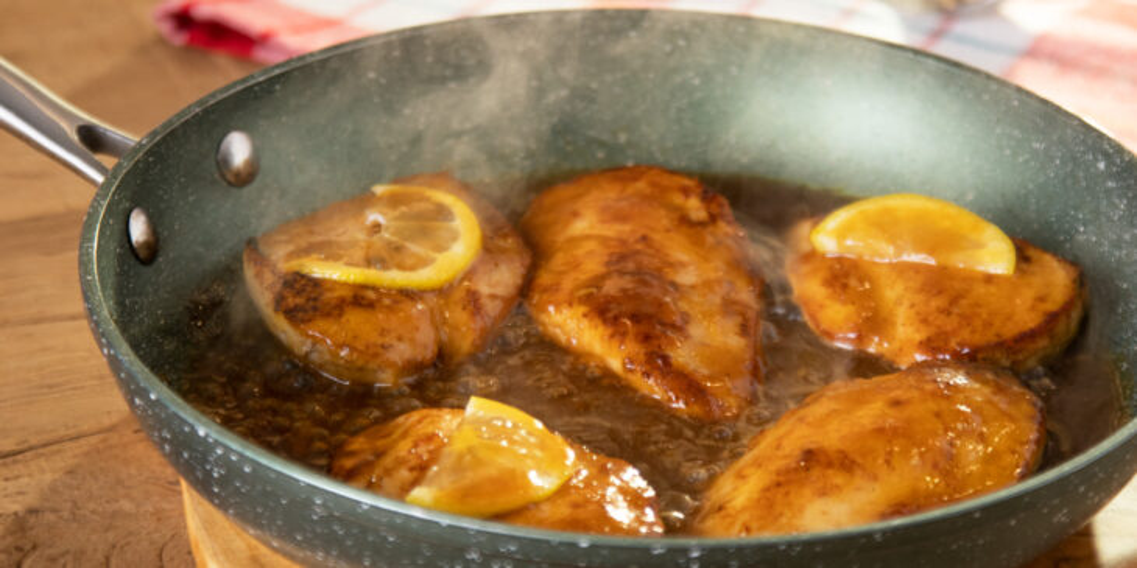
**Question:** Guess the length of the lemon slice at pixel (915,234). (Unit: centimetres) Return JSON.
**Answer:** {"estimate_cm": 6.6}

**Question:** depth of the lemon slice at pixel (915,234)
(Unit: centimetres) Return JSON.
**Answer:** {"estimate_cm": 57.7}

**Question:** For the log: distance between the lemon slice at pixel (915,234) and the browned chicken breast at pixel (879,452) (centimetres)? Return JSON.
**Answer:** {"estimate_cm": 11.9}

